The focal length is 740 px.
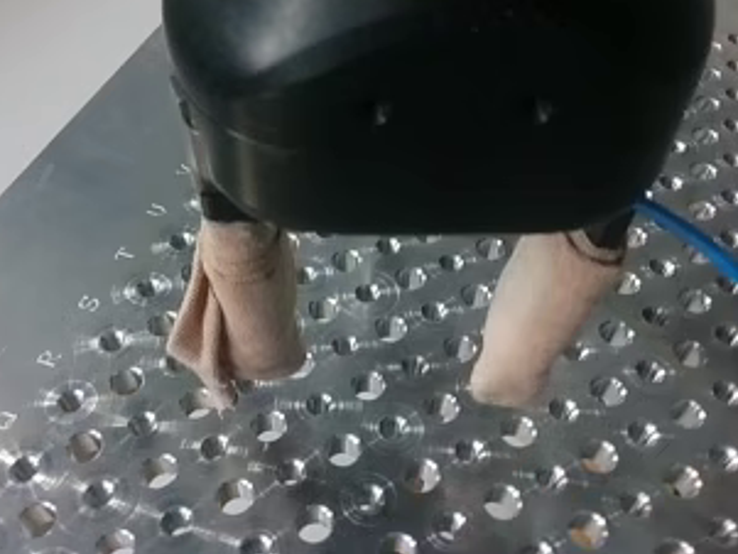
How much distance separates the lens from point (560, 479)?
18.1 cm

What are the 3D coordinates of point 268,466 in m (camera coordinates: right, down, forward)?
(-0.024, 0.046, 0.179)

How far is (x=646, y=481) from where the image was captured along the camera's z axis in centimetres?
18.1

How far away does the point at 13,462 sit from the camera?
177mm

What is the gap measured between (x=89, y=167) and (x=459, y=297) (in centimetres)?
13.0

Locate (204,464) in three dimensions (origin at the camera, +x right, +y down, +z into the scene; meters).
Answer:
(-0.040, 0.046, 0.179)

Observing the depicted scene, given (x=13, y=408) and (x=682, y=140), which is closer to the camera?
(x=13, y=408)

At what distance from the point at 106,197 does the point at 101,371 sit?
68 mm

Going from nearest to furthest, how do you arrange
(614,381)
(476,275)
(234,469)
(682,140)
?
(234,469)
(614,381)
(476,275)
(682,140)

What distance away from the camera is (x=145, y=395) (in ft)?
0.62

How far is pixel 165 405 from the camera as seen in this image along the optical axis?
18.9cm

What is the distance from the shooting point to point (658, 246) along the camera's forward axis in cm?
23.4

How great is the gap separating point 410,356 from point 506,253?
0.05 metres

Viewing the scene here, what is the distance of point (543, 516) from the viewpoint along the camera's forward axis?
17.4 centimetres

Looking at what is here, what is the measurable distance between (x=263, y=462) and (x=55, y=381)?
0.06 meters

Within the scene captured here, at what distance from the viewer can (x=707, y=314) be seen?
21.7 cm

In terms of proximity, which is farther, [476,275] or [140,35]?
[140,35]

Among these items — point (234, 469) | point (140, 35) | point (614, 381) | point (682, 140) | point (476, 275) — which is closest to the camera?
point (234, 469)

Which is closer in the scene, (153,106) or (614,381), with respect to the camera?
(614,381)

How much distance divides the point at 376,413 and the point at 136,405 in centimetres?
6.2

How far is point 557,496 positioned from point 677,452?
1.36 inches

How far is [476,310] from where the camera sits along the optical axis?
215 mm

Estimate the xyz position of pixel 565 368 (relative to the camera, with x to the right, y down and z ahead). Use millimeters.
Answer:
(53, 25, 203)
